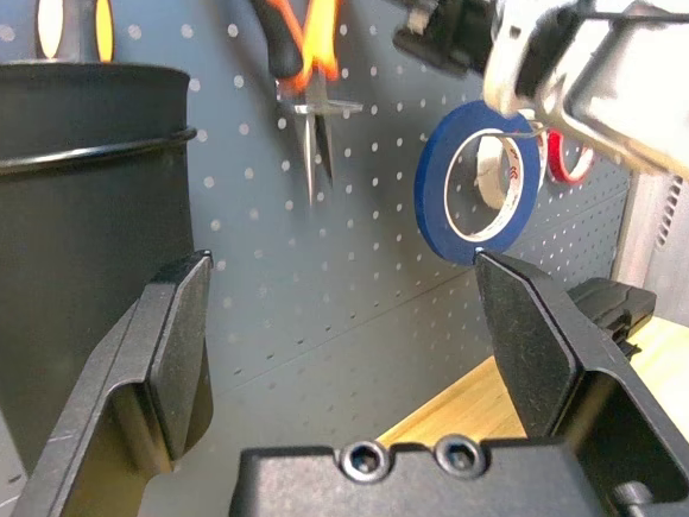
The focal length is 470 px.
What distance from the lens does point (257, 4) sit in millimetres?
210

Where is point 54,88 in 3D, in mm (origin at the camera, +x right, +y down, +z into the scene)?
(-68, -40, 106)

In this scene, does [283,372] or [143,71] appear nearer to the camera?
[143,71]

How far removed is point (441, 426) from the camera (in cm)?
45.1

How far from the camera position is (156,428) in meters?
0.083

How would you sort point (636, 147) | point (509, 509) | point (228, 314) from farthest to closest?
point (228, 314)
point (636, 147)
point (509, 509)

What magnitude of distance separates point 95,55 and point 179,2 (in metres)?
0.058

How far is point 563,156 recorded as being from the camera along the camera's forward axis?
1.765 feet

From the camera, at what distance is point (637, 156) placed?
0.596 feet

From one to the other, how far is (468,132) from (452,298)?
0.168 metres

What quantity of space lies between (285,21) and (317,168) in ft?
0.303

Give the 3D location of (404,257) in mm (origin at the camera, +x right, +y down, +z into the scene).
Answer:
(48, -1, 379)

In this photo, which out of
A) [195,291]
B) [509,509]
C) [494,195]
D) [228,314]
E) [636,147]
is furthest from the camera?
[494,195]

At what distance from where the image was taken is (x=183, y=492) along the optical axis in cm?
29.1

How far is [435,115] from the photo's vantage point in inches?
13.92

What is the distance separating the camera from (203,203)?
9.62 inches

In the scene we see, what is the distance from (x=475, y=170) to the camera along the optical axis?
16.12 inches

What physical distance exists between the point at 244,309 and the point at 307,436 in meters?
0.133

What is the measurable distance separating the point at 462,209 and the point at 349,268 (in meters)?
0.133

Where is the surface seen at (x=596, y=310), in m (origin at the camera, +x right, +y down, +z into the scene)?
(0.324, 0.067, 0.609)

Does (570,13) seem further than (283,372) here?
No

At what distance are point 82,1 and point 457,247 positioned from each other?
290 mm

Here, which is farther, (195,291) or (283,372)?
(283,372)
